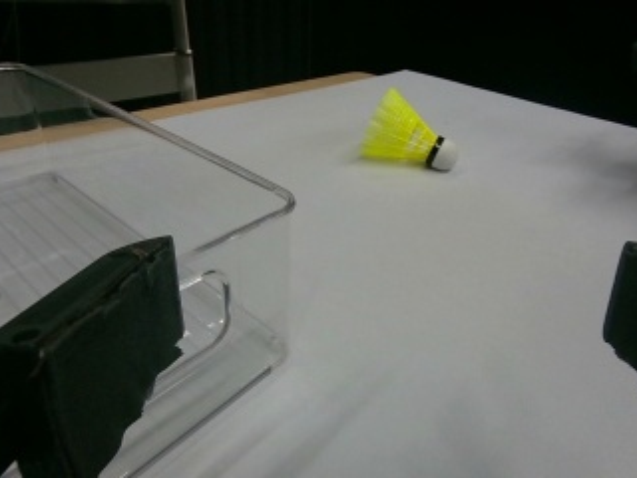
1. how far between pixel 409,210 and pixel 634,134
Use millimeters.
Approximately 382 millimeters.
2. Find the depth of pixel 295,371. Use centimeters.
Approximately 18.8 centimeters.
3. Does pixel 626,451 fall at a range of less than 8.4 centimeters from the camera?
Nope.
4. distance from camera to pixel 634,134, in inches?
Approximately 19.5 inches.
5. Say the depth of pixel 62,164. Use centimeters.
Approximately 31.5 centimeters.
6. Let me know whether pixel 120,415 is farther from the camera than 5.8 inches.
Nope.
